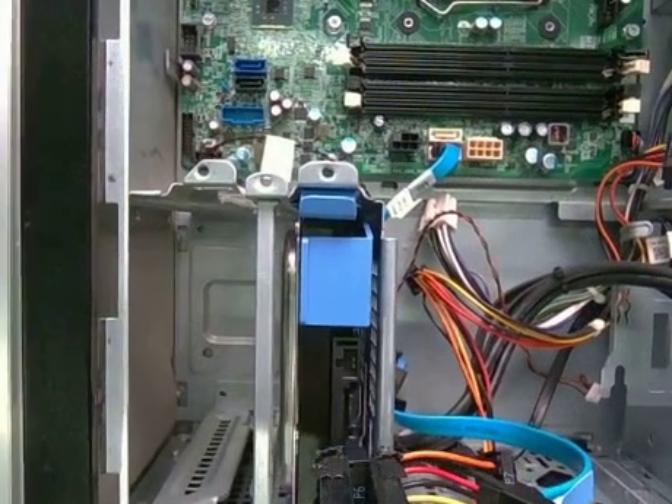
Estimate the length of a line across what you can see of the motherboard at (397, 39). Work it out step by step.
Actual size ≈ 24.8 cm
Endpoints: (180, 38), (643, 42)
Size in pixels = sqrt((643 - 180)^2 + (42 - 38)^2) = 463 px
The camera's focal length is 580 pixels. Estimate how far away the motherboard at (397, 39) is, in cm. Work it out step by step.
Depth = focal length * actual size / size in pixels = 580 * 24.8 / 463 = 31.1 cm
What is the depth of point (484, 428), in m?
0.21
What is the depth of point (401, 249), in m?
0.32
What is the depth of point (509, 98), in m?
0.31
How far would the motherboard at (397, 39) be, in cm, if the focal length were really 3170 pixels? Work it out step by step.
Depth = focal length * actual size / size in pixels = 3170 * 24.8 / 463 = 169.8 cm
